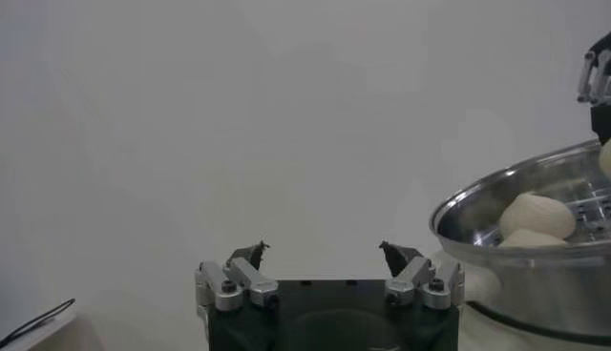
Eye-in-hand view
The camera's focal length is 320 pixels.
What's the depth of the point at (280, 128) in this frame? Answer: 23.8 inches
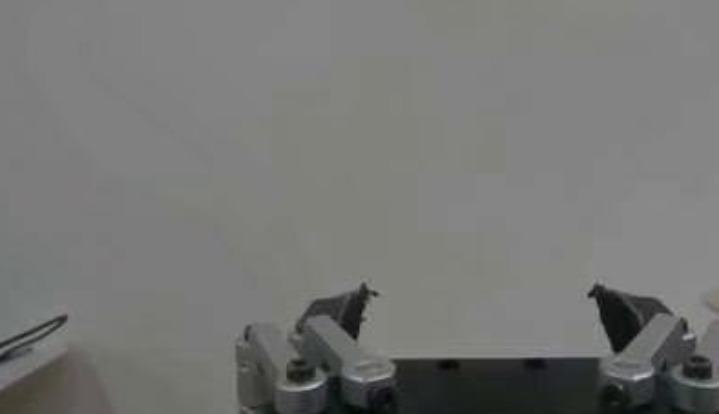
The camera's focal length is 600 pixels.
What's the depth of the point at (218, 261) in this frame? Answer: 27.0 inches
